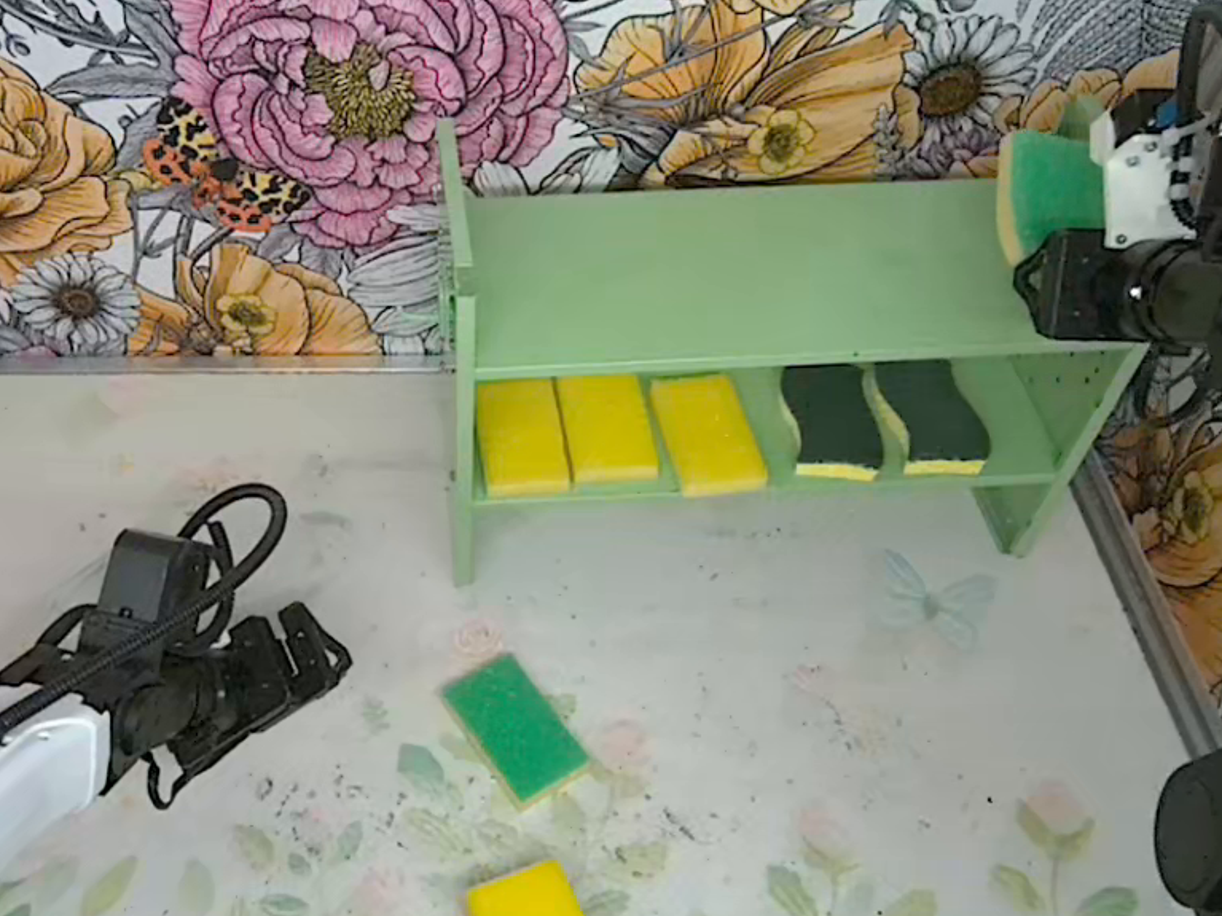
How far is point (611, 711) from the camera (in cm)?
98.4
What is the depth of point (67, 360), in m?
1.296
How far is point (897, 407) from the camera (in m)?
1.018
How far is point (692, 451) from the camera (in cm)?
97.7
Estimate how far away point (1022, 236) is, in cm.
82.3
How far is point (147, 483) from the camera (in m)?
1.148
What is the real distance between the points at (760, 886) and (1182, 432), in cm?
59.0
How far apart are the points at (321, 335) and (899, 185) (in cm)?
58.3
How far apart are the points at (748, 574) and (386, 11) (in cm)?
57.6
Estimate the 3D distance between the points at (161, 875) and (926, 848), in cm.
58.0
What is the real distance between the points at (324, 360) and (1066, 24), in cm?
75.0
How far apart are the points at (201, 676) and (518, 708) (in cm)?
30.2
